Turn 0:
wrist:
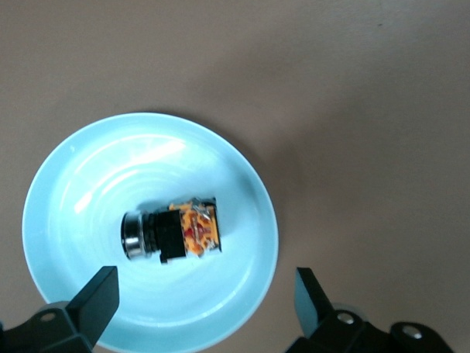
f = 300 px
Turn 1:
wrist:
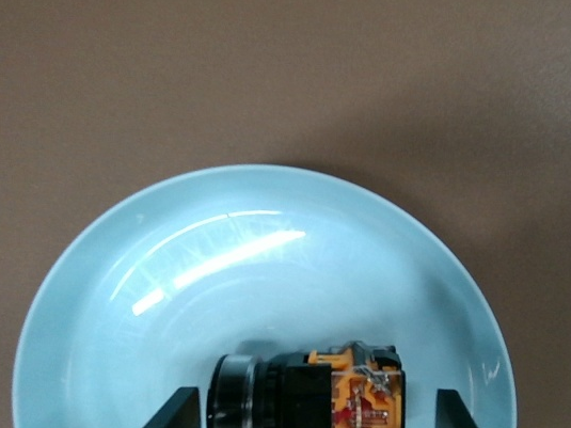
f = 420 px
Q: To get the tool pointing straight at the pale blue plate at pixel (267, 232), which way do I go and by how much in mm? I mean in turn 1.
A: 18 millimetres left; 72 millimetres up
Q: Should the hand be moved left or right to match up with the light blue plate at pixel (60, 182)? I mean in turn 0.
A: left
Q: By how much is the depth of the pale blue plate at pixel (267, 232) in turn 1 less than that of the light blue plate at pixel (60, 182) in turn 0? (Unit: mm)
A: 64 millimetres
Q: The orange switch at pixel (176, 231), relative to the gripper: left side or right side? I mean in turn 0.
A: left
